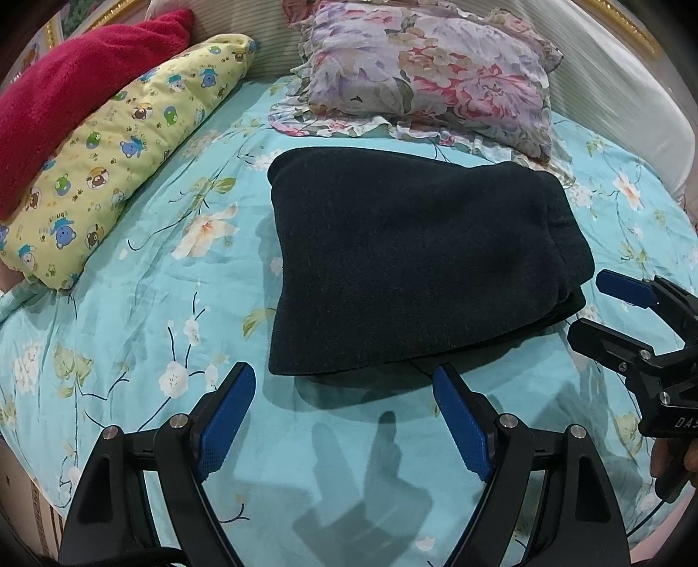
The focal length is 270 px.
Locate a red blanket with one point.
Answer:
[74, 96]

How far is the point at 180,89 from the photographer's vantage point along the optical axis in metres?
0.248

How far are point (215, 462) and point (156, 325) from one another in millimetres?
163

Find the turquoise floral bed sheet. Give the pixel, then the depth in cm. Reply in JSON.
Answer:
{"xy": [153, 314], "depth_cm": 18.5}

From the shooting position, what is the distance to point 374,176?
0.516 ft

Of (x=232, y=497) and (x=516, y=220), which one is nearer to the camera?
(x=232, y=497)

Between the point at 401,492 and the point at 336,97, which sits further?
the point at 336,97

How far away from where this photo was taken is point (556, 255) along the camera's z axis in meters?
0.146

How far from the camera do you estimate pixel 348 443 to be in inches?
5.84

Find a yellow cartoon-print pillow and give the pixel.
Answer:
(122,162)

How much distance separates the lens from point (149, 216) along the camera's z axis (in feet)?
0.791

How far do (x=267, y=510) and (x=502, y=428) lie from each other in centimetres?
14.5

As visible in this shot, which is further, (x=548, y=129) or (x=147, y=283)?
(x=548, y=129)

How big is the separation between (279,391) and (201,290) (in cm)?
10.6

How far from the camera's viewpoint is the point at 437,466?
0.453 feet

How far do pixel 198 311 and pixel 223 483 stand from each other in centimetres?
13.1

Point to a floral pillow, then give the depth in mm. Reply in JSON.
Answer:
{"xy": [432, 74], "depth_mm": 247}

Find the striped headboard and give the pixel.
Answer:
(611, 83)

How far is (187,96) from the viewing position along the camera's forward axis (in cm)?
26.5

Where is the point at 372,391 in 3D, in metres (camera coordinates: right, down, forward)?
(0.018, 0.063, 0.165)

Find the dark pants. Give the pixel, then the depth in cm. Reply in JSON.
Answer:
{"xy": [406, 266], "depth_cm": 13.6}

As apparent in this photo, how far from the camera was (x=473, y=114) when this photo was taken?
0.269 meters

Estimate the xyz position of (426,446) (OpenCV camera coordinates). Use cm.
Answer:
(5.2, 9.8, 14.6)
